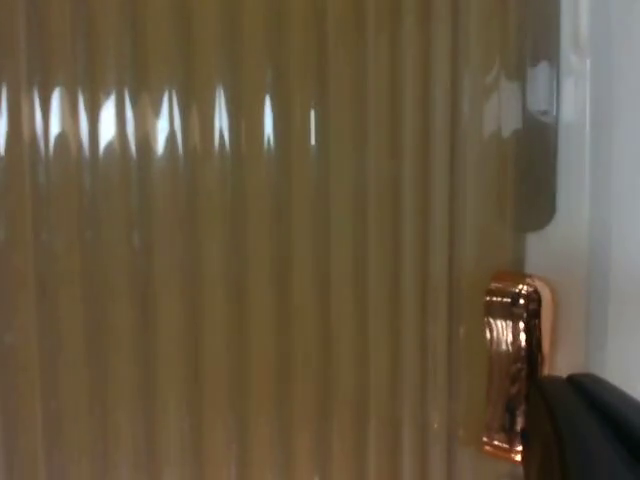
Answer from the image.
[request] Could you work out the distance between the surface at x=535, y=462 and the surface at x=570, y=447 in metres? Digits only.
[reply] 0.025
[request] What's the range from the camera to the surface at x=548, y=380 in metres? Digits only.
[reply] 0.114
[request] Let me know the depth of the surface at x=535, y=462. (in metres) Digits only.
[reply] 0.112
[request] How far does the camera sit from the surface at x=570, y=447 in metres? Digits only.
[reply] 0.089
